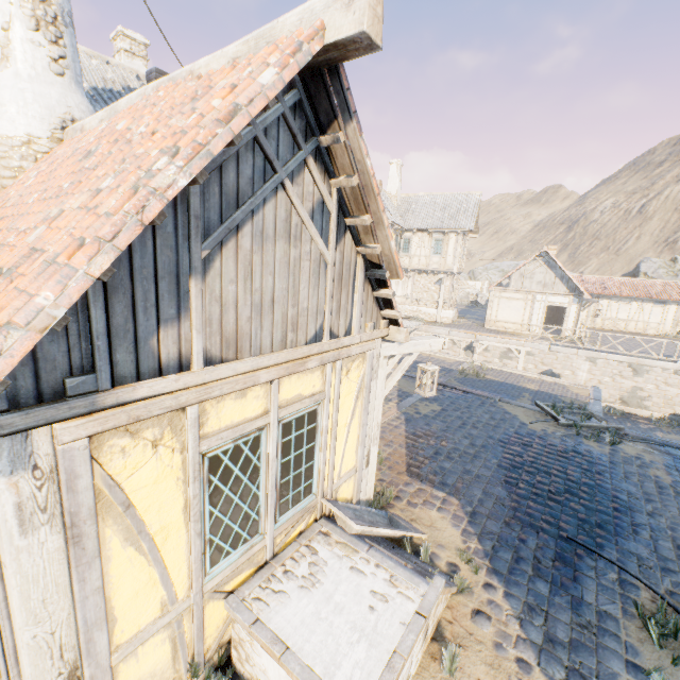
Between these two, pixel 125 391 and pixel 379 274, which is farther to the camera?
pixel 379 274

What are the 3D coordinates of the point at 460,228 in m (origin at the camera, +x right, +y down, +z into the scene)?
(8.77, -8.07, 24.72)

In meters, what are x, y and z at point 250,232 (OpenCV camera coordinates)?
(-0.75, -0.90, 2.84)

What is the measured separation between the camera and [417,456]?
24.6ft

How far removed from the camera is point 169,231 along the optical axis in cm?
231

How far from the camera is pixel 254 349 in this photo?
3.12 m

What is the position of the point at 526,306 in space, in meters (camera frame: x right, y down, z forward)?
(13.39, -2.40, 24.41)

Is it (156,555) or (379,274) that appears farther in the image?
(379,274)

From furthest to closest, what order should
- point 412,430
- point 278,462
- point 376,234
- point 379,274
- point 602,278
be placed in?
point 602,278 → point 412,430 → point 379,274 → point 376,234 → point 278,462

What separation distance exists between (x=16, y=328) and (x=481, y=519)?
646 cm

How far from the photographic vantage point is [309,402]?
384 cm

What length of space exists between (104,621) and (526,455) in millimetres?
8121

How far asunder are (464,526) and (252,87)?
6.27 metres

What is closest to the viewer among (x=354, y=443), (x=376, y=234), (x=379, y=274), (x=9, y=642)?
(x=9, y=642)

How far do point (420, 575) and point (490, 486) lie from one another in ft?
11.7

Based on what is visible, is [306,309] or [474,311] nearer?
[306,309]

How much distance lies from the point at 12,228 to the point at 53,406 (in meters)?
2.11

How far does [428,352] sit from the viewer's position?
54.7 feet

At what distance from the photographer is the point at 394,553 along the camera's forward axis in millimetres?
4297

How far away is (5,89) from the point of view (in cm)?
511

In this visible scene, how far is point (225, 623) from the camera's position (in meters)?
3.43

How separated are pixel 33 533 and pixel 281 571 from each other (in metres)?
2.44

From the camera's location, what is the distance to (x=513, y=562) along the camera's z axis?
193 inches
